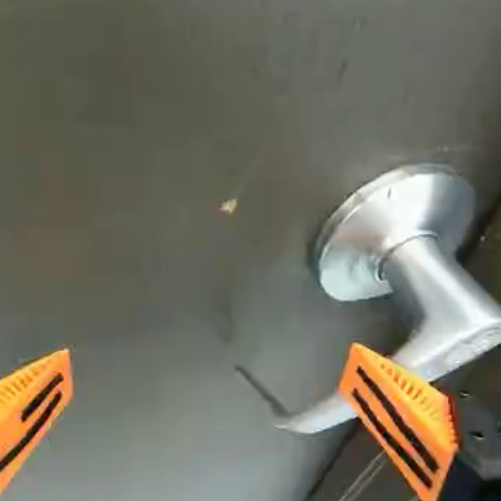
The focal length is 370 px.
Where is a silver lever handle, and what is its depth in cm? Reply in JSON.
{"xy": [393, 241], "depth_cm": 18.3}
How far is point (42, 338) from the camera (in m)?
0.199
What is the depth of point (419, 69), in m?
0.143
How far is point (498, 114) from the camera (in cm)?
16.3
